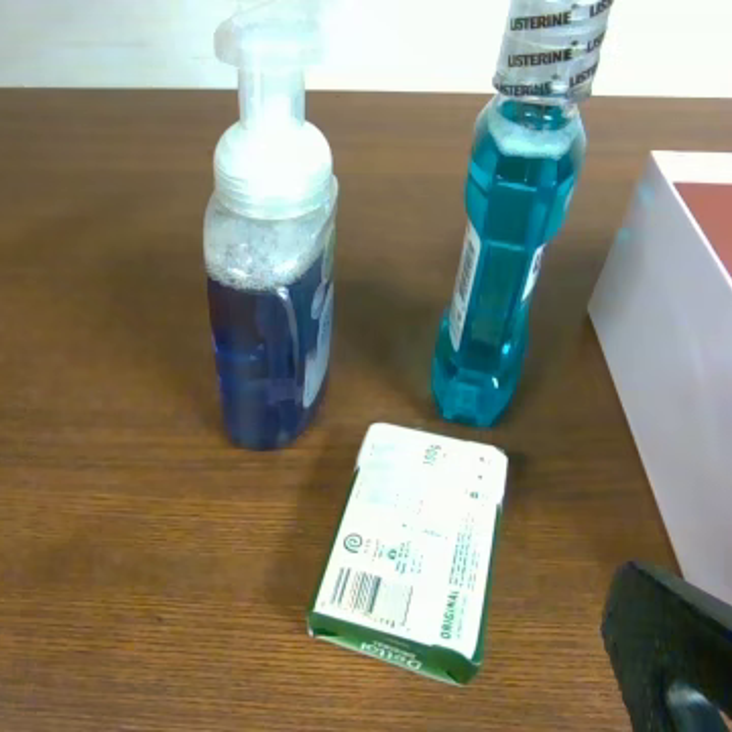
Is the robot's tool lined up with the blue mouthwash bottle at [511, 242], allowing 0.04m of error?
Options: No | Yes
No

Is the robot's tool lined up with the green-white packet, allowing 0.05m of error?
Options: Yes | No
No

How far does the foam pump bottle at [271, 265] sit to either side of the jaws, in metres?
0.009m to the left

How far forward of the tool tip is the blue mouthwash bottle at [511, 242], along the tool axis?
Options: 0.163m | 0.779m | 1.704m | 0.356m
0.163m

